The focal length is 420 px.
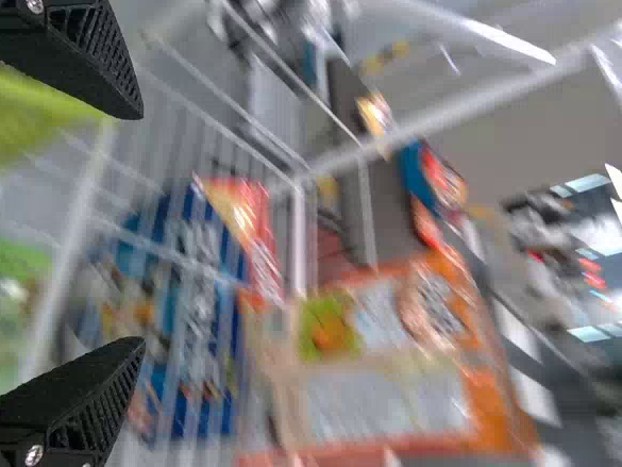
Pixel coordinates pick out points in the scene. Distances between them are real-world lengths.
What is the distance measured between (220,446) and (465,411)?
0.747ft

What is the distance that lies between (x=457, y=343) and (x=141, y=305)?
30.2 cm

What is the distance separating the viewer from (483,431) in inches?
11.20

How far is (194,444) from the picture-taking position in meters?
0.386

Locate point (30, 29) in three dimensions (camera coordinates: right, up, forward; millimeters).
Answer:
(-71, 52, 105)

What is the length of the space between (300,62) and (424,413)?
9.444 ft

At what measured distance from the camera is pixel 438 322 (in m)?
0.326

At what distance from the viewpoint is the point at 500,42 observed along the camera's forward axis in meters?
0.370

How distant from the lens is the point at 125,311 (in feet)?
1.400

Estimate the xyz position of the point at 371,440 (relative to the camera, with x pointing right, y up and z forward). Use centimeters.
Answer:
(4.4, -15.0, 30.4)

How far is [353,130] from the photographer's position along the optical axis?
1282 millimetres

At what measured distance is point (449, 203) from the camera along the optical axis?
58.95 inches

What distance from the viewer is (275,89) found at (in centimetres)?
230.3

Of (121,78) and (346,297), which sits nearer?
(121,78)

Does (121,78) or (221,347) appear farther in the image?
(221,347)

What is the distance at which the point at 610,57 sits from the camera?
1.190 ft

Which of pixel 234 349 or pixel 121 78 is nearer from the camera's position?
pixel 121 78

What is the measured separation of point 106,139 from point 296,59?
9.142 feet

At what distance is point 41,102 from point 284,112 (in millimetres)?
2049

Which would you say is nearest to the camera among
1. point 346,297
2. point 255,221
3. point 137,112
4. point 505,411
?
point 137,112

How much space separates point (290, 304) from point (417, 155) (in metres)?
1.225

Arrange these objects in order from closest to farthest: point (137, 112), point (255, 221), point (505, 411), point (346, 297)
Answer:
point (137, 112) < point (505, 411) < point (346, 297) < point (255, 221)

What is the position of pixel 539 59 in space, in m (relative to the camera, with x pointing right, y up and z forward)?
(0.214, 0.164, 0.385)
